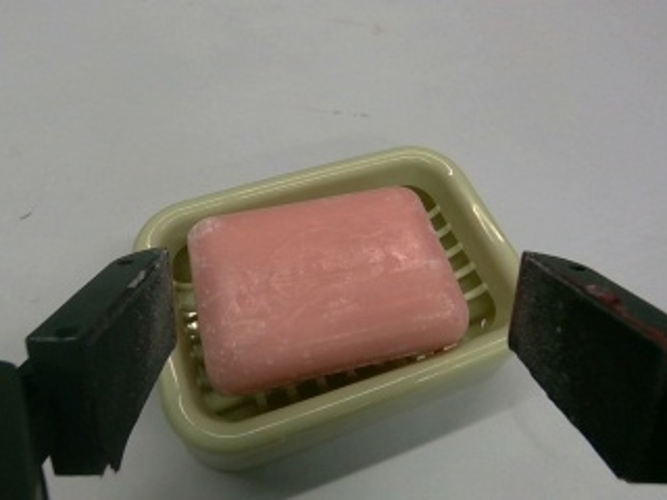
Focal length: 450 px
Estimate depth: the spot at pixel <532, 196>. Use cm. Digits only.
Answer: 21.2
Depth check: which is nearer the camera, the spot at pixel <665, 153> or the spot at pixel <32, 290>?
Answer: spot at pixel <32, 290>
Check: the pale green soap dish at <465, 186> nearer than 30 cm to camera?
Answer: Yep
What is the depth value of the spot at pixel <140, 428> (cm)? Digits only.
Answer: 14.5
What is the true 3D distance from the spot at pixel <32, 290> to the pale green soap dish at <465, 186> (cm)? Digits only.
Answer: 16.7
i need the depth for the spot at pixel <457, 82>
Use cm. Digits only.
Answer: 24.6
